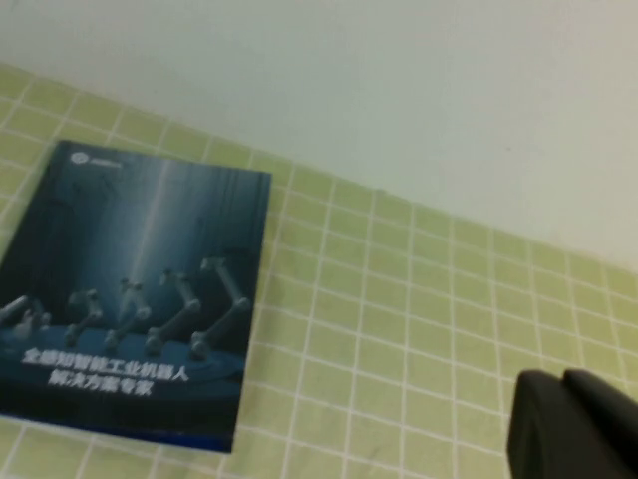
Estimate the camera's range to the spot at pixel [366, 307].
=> 59.5 centimeters.
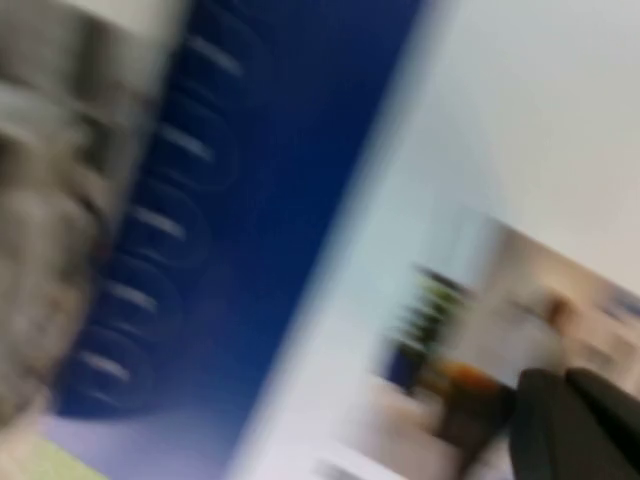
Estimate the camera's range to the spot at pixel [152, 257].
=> 14.1 centimeters.
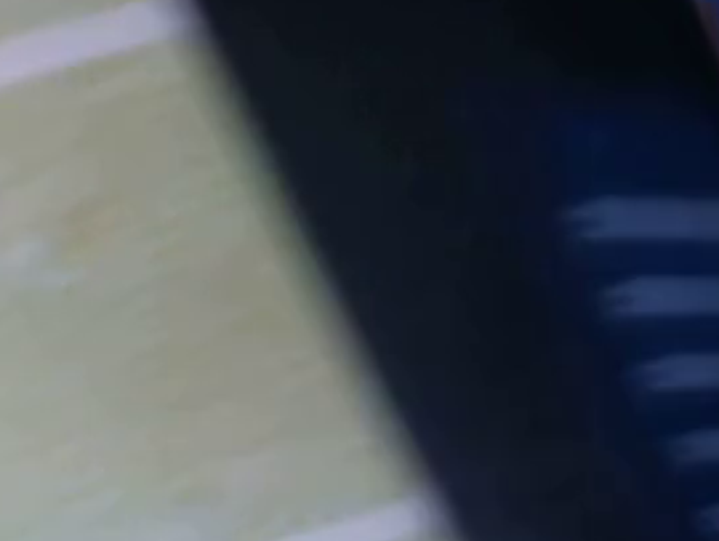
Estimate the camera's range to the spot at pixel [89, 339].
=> 13.5 centimeters.
